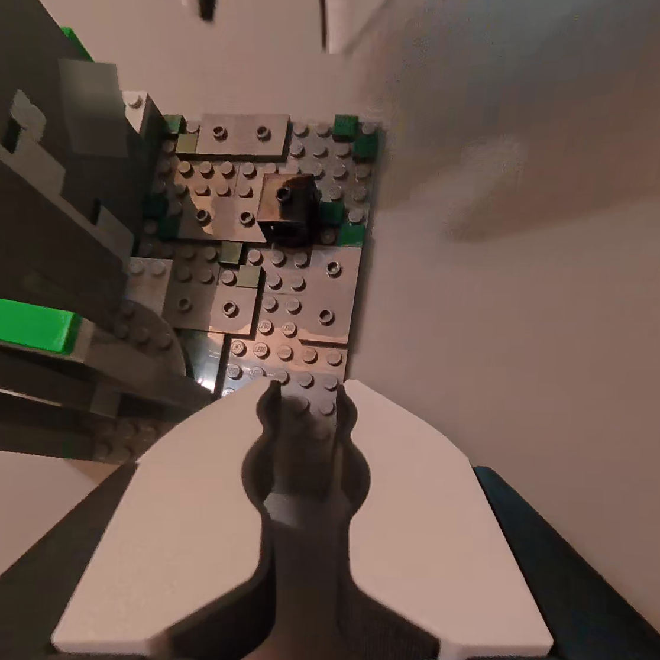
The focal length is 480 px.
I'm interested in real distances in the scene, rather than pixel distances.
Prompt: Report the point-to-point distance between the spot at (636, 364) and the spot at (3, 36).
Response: ~0.184 m

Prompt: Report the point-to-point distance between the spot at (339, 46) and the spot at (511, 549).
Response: ~0.109 m

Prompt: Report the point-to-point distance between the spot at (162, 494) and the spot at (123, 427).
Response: ~0.077 m

